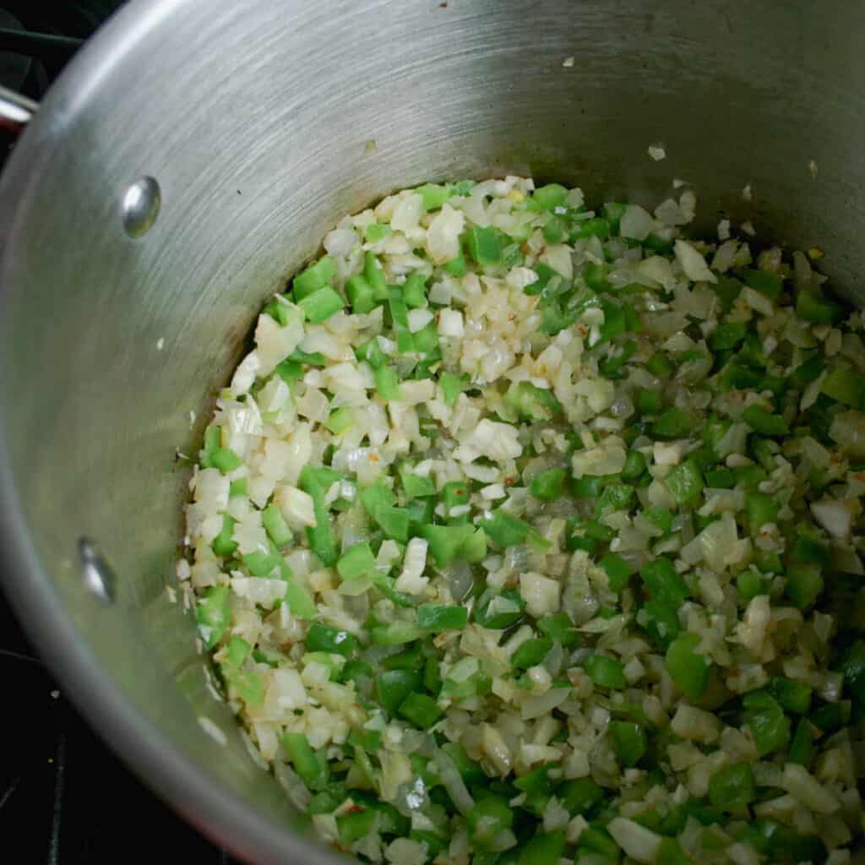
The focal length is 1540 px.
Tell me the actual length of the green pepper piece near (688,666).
~13 mm.
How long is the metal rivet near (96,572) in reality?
~13 mm.
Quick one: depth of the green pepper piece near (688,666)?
~304 mm.
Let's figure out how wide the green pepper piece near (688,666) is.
~9 mm.
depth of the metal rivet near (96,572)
~269 mm.
